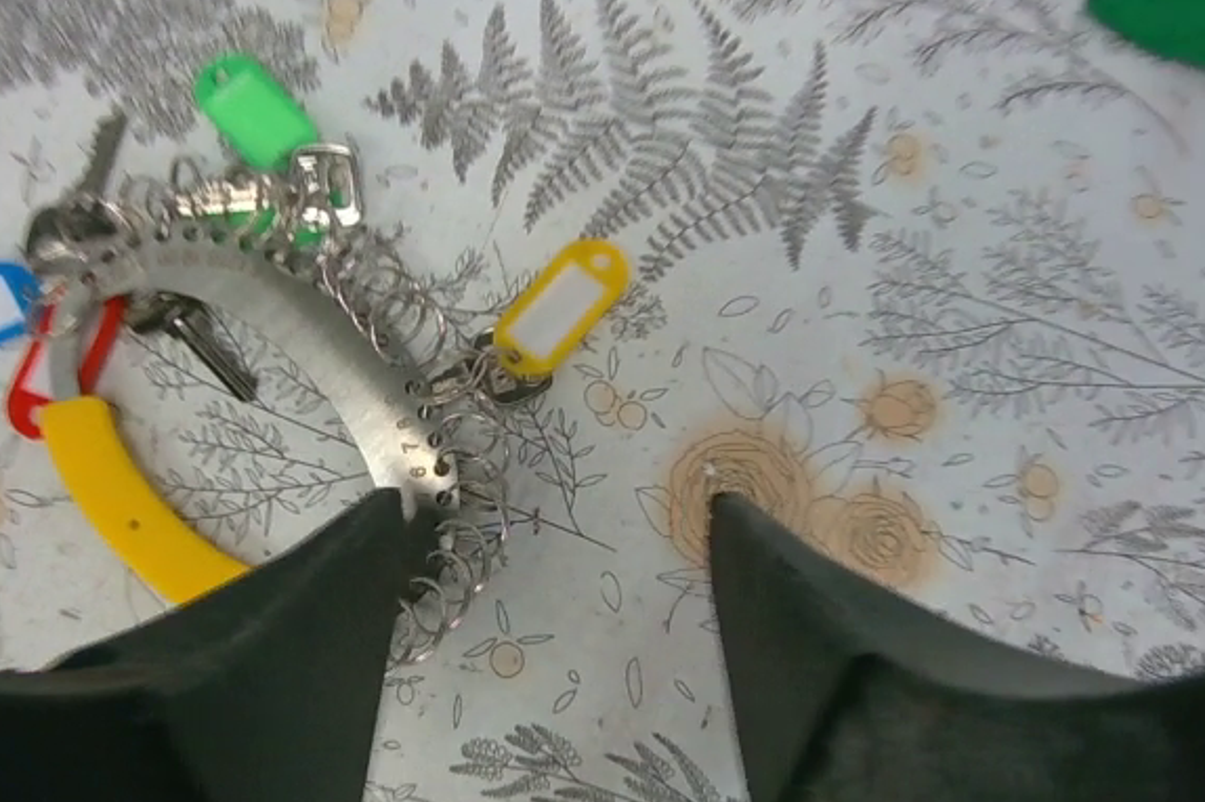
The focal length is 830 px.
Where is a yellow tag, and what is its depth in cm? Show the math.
Location: (582, 284)
Endpoints: (507, 366), (614, 248)
Span in the image = √((614 − 507)² + (366 − 248)²) = 159 px
Real span ≈ 4.8 cm
Distance from the camera = focal length × real span ÷ span in the image = 830 × 4.8 ÷ 159 = 25.1 cm
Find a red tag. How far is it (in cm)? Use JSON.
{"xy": [28, 395], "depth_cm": 22.9}
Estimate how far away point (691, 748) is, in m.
0.218
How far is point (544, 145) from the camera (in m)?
0.251
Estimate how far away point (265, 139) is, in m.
0.243
